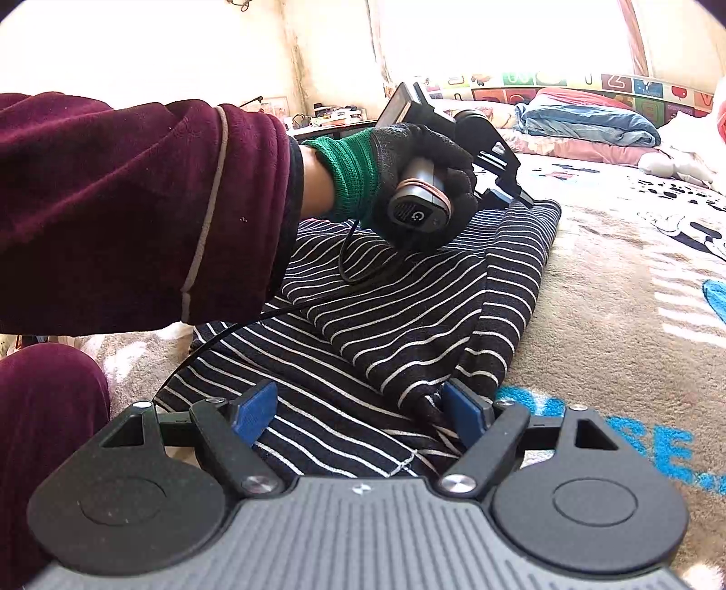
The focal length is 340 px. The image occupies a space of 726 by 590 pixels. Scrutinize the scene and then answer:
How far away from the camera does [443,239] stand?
24.8 centimetres

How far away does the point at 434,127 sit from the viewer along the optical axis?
0.27m

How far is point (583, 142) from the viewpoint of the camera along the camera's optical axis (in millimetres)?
906

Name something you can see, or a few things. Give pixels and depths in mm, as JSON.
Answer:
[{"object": "dark striped garment", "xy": [409, 313], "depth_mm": 199}, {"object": "cartoon-print blanket", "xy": [612, 282], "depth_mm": 215}]

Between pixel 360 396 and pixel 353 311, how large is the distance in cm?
6.5

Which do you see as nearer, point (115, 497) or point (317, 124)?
point (115, 497)

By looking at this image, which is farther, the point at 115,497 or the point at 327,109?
the point at 327,109

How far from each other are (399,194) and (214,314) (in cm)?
13.9

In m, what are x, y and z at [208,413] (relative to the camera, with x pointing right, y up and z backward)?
(-0.042, -0.030, -0.086)

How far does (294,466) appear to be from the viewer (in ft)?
0.41

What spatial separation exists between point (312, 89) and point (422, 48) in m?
0.94

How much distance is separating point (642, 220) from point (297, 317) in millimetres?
444

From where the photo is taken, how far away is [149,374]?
0.21 m

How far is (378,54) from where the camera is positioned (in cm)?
151.1

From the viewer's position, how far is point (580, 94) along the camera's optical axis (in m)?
1.06

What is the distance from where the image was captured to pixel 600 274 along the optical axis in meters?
0.23

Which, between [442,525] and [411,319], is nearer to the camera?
[442,525]

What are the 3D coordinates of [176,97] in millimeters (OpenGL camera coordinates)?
(-1057, 1210, -1475)
